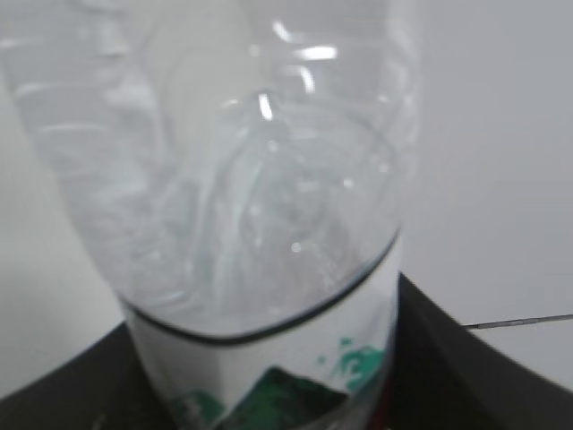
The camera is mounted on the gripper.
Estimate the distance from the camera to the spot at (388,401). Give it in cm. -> 9.7cm.
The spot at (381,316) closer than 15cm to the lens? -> Yes.
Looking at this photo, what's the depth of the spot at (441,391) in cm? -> 6.9cm.
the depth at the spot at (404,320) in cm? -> 9.0cm.
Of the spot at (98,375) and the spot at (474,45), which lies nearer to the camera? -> The spot at (98,375).
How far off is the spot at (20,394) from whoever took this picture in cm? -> 6.7cm.
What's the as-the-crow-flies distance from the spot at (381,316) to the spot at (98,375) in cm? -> 6.2cm.
